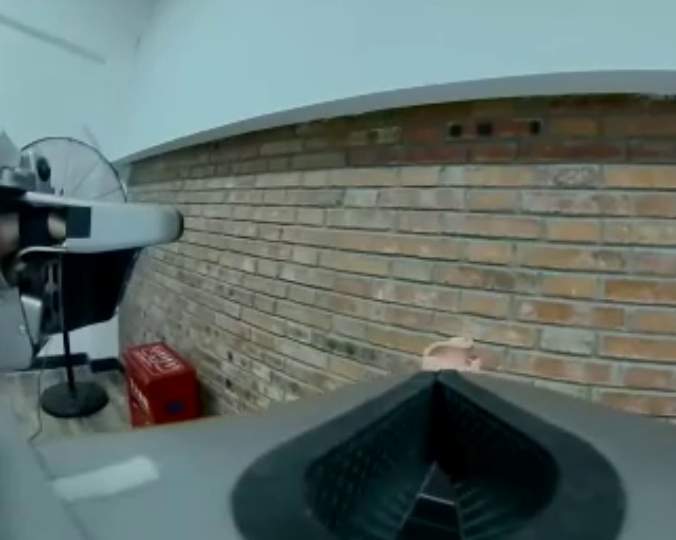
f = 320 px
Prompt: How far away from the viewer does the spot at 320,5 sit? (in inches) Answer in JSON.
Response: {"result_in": 32.7}

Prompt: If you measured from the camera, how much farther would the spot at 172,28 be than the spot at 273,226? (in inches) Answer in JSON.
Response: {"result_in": 20.6}

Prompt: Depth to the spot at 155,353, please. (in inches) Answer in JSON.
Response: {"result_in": 56.8}

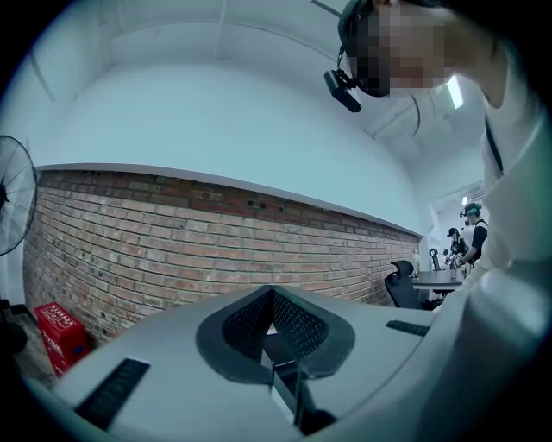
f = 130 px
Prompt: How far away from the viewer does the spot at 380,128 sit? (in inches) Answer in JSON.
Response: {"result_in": 56.6}

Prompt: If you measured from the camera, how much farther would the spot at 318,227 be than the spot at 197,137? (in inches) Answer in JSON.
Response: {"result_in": 12.6}

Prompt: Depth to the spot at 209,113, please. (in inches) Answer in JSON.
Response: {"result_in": 25.4}

